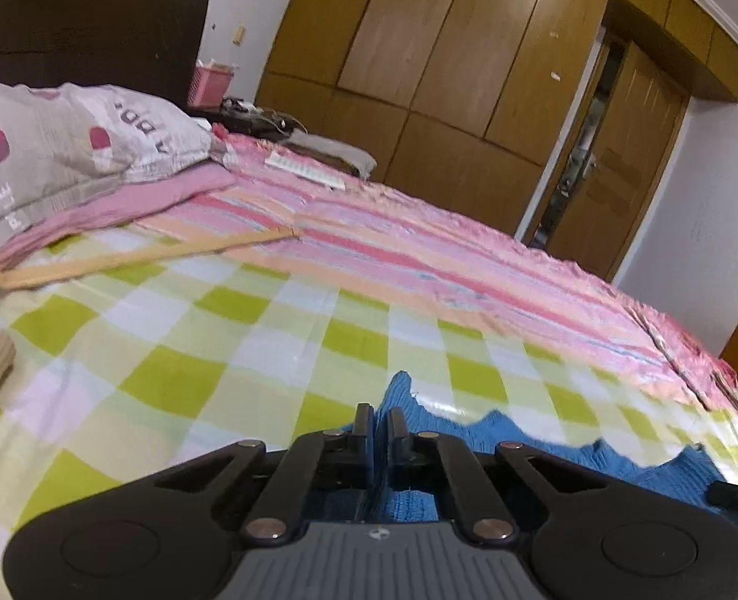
Input: how far is it the surface at [335, 15] to the surface at [373, 59]
Tell me briefly.
Output: Roughly 35.1 cm.
Input: how far is it the surface at [251, 44] to the surface at [370, 271]
Tell me briefly.
Output: Roughly 174.6 cm.
Input: how far is it the surface at [331, 175] to the surface at [456, 514]
Tell me briefly.
Output: Roughly 103.9 cm.
Input: I need the depth offset of the surface at [251, 44] relative to the surface at [623, 300], please. Tell me briefly.
Output: Looks like 57.2 cm.
Input: How far does the surface at [331, 175] lie from the point of view of this shot? Tell me briefly.
Output: 102.2 cm.
